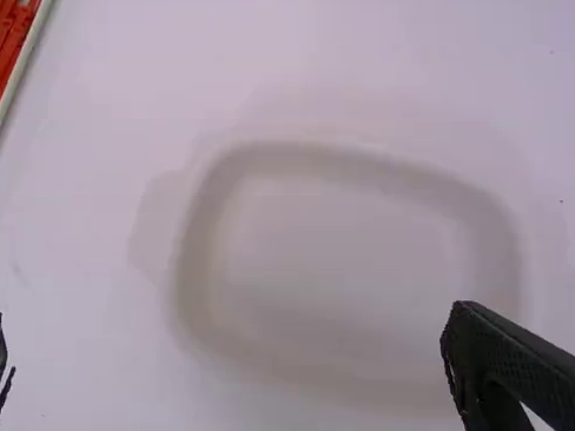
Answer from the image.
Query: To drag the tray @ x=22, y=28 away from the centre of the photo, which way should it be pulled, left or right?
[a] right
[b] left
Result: b
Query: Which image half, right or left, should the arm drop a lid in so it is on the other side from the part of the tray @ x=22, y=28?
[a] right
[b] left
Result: a
